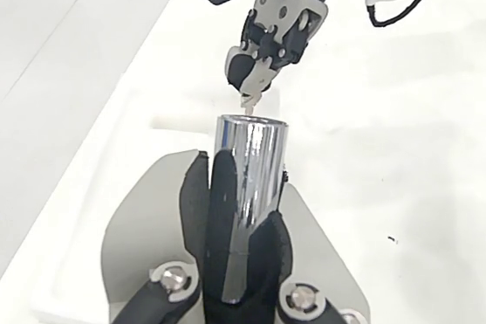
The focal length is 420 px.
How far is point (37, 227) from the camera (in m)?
0.452
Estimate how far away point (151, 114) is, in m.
0.510
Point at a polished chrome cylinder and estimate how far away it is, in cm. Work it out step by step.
Location: (247, 180)
Opposite edges: (236, 301), (253, 116)
Apparent span = √((253 − 236)² + (301 − 116)²) = 186 px
True span ≈ 4.8 cm
Depth = focal length × true span ÷ apparent span = 420 × 4.8 ÷ 186 = 10.8 cm
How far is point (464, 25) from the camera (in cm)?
65.1
